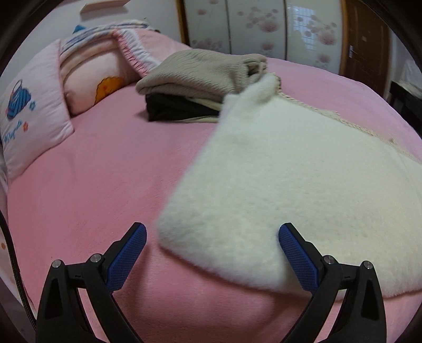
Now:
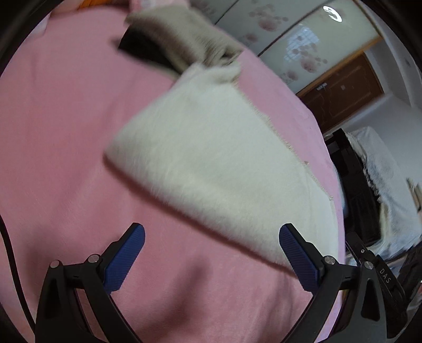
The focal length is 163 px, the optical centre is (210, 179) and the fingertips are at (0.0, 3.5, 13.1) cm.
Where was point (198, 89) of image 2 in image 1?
[243, 123]
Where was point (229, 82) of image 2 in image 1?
[274, 95]
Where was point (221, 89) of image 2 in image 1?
[270, 107]
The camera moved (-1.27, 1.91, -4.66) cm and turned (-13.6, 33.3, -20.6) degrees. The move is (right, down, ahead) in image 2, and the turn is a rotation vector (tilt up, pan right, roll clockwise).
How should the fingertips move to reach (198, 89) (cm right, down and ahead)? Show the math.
In image 1: (243, 123)
Lens distortion: too large to triangulate
Estimated depth: about 20.8 cm
Right of the camera: about -1.8 cm
Down from the camera: about -12.8 cm
Offset = (right, down, depth) - fingertips = (-1.8, -12.8, 20.8) - (0.0, 3.5, 13.1) = (-1.8, -16.3, 7.7) cm
If I closed now, would that point be between the fingertips? no
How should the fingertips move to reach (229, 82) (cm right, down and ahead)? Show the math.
In image 1: (274, 95)
Lens distortion: too large to triangulate
Estimated depth: about 26.4 cm
Right of the camera: about 3.5 cm
Down from the camera: about -18.0 cm
Offset = (right, down, depth) - fingertips = (3.5, -18.0, 26.4) - (0.0, 3.5, 13.1) = (3.5, -21.5, 13.3) cm
If I closed now, would that point be between the fingertips? no
